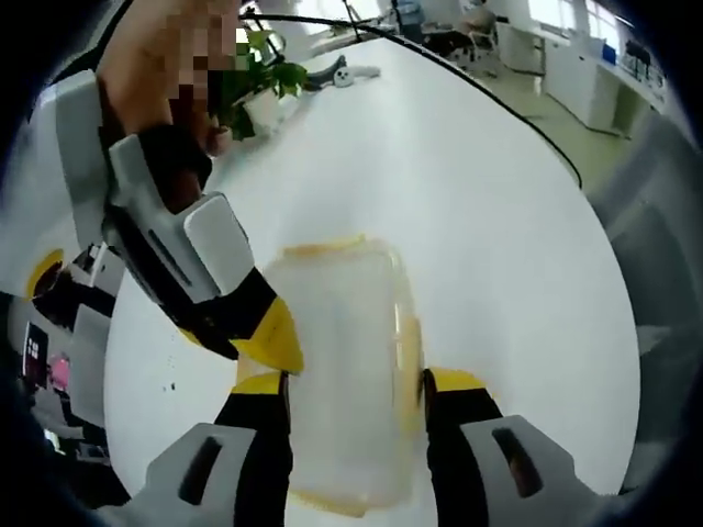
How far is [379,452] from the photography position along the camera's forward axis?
0.467ft

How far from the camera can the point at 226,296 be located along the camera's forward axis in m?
0.077

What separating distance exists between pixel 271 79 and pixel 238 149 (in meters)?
0.213

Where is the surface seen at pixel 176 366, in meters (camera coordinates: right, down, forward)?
(-0.273, 0.153, 0.247)

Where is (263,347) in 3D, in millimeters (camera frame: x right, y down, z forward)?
(-40, 35, 89)

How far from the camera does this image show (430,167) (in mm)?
264

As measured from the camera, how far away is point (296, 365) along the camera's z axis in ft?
0.358

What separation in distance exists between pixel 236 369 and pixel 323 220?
0.202m

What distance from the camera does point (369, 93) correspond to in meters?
0.434

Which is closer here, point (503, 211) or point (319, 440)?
point (319, 440)

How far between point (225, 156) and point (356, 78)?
0.441 metres

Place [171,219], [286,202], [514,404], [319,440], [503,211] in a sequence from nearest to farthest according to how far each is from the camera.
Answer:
[171,219]
[514,404]
[319,440]
[503,211]
[286,202]

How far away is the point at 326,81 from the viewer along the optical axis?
0.542 metres

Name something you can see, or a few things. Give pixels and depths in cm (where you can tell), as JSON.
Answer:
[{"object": "yellow latch", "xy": [409, 363]}, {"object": "big white table", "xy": [483, 209], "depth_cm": 21.4}, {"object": "clear box", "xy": [339, 363]}]

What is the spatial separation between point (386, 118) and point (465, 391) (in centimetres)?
41.6

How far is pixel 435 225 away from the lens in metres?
0.224

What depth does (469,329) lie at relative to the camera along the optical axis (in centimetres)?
16.9

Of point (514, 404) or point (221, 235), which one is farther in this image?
point (514, 404)
